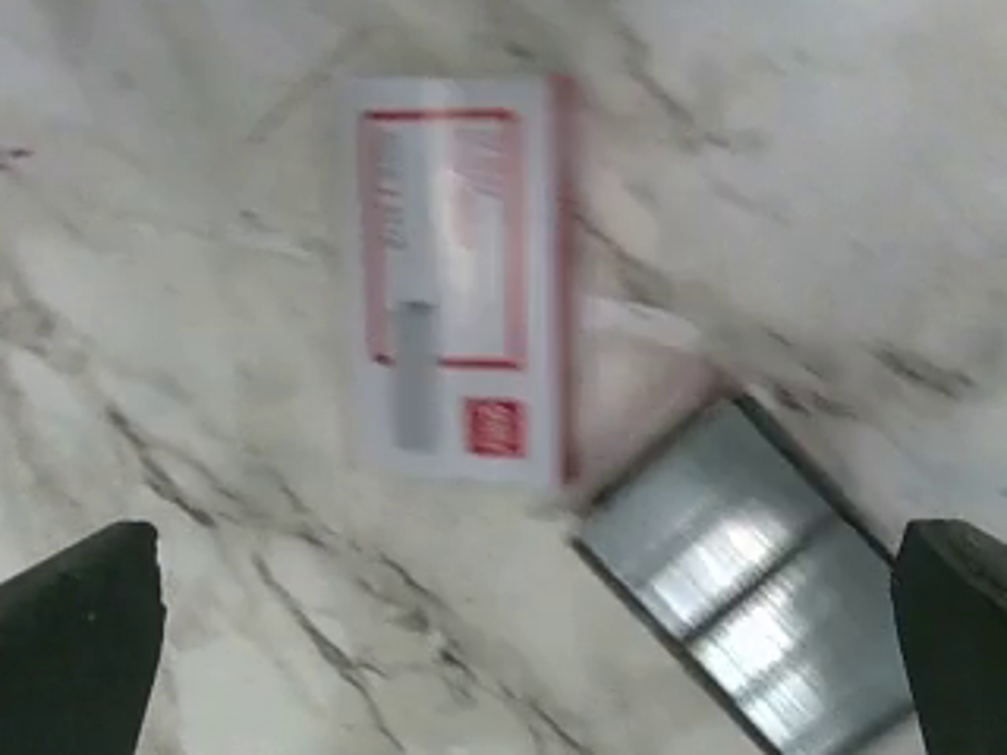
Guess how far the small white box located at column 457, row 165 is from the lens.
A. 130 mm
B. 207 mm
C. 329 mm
B. 207 mm
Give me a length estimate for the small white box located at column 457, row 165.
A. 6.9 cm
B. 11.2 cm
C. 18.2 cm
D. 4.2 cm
A. 6.9 cm
